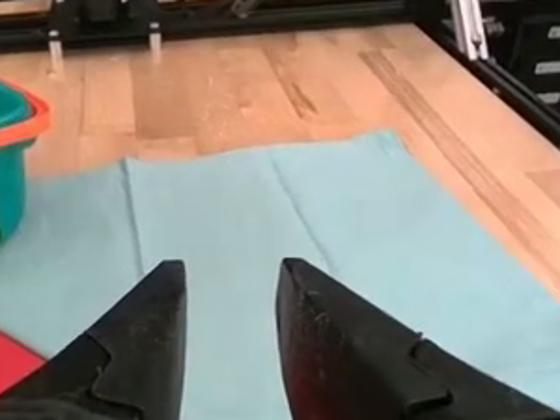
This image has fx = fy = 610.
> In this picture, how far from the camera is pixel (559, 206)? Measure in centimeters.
Approximately 44.5 cm.
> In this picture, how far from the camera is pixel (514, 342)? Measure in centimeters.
Approximately 33.8 cm.
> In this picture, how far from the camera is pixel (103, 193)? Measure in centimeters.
Approximately 41.5 cm.
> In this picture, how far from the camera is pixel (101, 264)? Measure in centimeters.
Approximately 36.0 cm.
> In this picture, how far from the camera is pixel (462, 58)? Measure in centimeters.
Approximately 64.3 cm.
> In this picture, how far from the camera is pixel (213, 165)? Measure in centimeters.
Approximately 45.2 cm.
